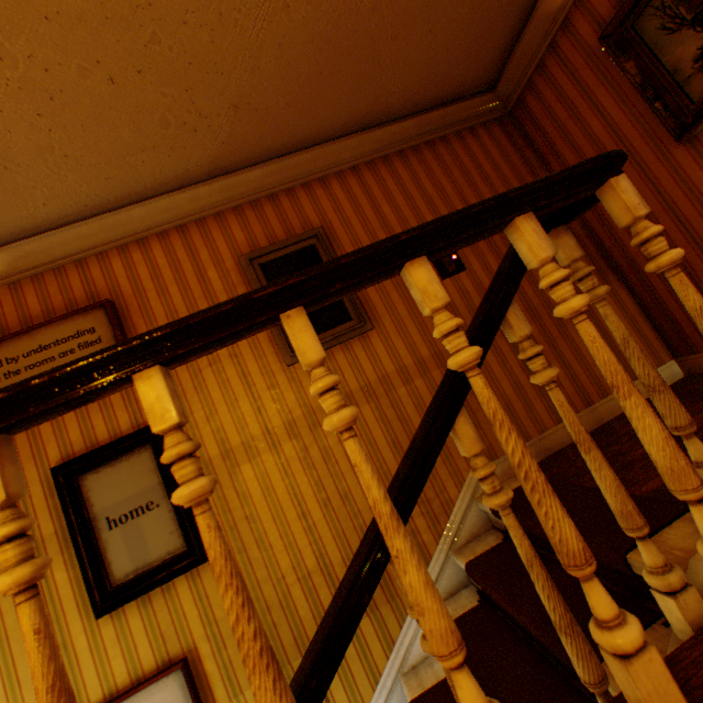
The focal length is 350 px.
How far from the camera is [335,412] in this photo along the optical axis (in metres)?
0.78

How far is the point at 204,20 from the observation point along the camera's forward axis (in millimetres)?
1935

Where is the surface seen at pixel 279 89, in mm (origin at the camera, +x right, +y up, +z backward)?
(-510, 1856, -2490)

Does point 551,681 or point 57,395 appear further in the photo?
point 551,681

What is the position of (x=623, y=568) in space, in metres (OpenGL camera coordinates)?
(1.05, -0.84, -1.35)

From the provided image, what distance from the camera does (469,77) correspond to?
320 centimetres

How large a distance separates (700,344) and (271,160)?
12.7 ft

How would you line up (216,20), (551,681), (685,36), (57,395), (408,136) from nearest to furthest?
(57,395), (551,681), (216,20), (685,36), (408,136)

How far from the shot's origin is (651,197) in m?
2.72

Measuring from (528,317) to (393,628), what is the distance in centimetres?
259

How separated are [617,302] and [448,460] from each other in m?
2.15

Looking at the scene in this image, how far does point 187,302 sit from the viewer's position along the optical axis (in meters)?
2.78

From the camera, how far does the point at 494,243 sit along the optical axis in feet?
10.5

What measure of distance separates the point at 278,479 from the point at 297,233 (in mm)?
1998

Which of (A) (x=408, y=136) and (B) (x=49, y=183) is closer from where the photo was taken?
(B) (x=49, y=183)

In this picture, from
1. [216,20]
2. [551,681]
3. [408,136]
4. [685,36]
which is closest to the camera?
[551,681]

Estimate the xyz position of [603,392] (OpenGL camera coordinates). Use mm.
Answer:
(2108, -344, -2939)

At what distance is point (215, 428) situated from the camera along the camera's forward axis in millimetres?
2572

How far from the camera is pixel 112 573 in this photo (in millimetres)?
2277

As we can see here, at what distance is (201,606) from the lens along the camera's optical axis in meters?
2.30

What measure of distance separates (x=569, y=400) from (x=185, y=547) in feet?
10.2

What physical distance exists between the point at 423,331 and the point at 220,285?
170 cm

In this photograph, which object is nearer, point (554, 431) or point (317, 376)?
point (317, 376)
